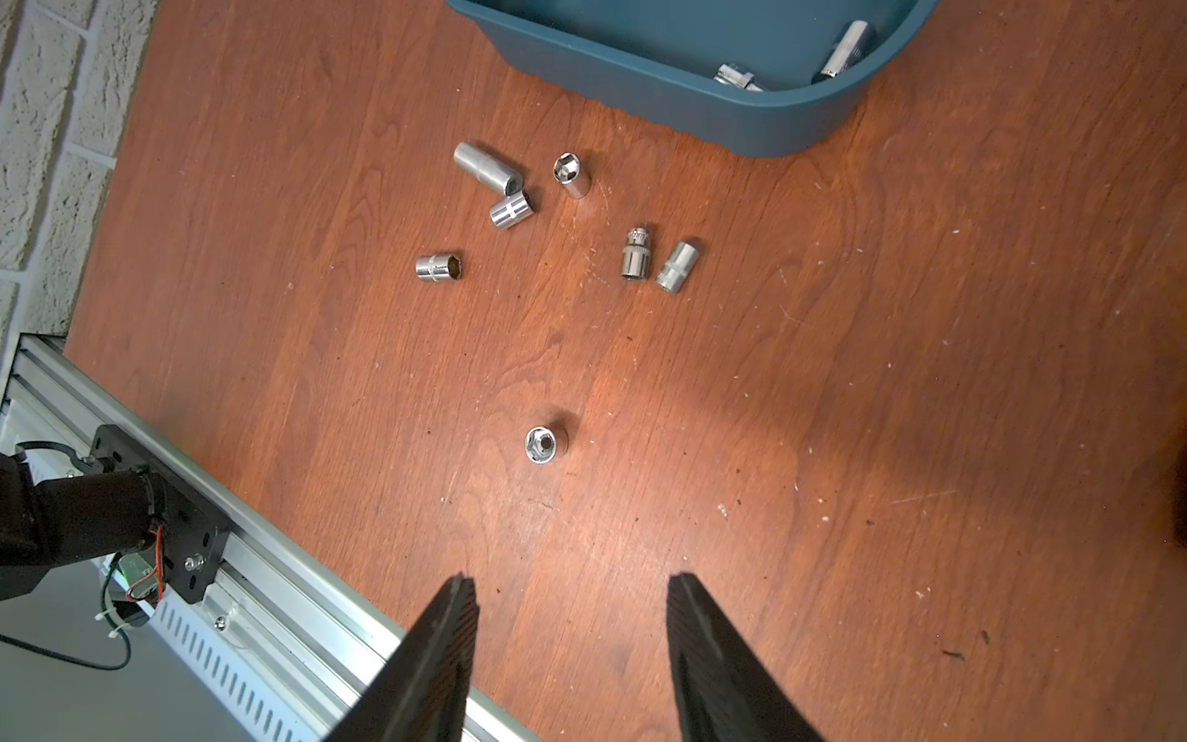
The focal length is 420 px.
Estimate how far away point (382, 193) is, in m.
0.309
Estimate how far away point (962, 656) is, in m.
0.179
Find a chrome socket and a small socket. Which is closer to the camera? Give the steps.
Chrome socket: at (496, 176), depth ≈ 25.9 cm
Small socket: at (637, 253), depth ≈ 22.6 cm
Comparison: 22.6 < 25.9
Answer: small socket
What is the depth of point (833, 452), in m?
0.200
